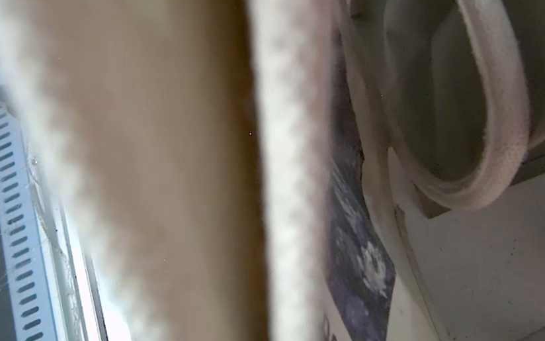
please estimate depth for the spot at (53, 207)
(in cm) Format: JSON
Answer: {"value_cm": 47.8}
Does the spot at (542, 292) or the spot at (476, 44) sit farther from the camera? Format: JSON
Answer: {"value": "spot at (542, 292)"}
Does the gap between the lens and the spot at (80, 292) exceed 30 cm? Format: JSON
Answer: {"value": true}
